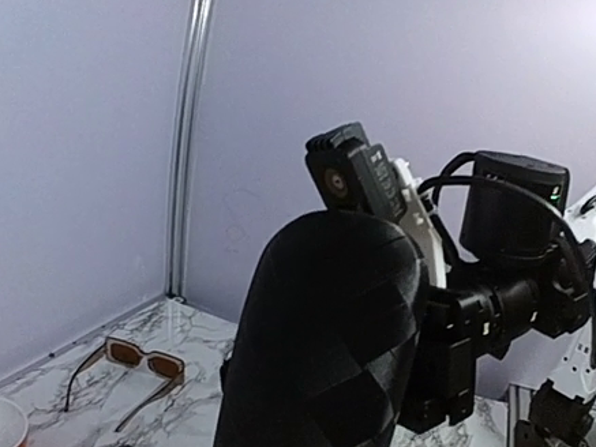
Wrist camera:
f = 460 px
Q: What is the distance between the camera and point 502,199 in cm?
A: 23.9 centimetres.
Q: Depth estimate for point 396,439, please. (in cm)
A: 59.9 centimetres.
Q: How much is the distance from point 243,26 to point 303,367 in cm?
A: 83.4 centimetres.
